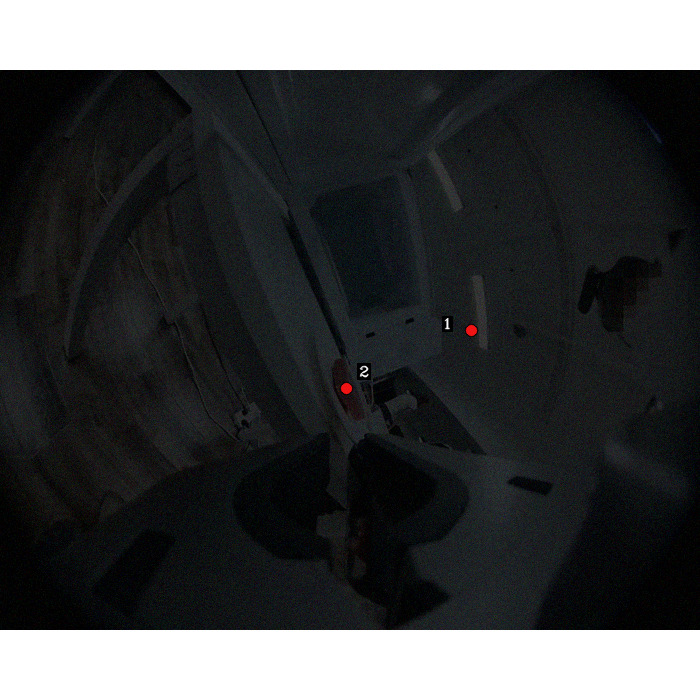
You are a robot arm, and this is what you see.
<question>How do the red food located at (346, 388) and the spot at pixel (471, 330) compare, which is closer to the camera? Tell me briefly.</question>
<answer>It's the red food located at (346, 388).</answer>
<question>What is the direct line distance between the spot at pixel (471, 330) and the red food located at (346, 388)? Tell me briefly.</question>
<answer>They're about 3.95 m apart.</answer>
